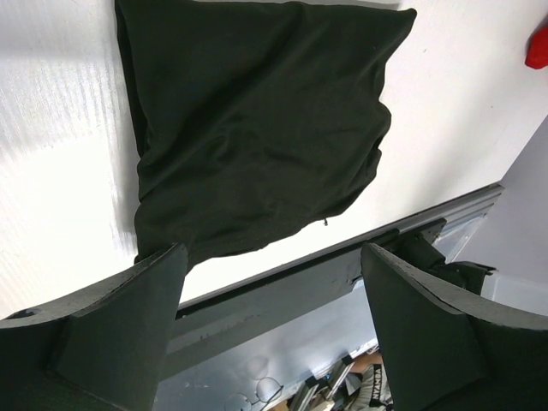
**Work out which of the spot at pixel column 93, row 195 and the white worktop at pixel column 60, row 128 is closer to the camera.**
white worktop at pixel column 60, row 128

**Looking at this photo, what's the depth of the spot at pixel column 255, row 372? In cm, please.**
63.1

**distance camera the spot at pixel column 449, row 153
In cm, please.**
48.3

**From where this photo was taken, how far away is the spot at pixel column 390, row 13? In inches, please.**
9.7

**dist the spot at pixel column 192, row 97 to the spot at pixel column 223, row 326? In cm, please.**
33.8

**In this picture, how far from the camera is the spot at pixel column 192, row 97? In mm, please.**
190

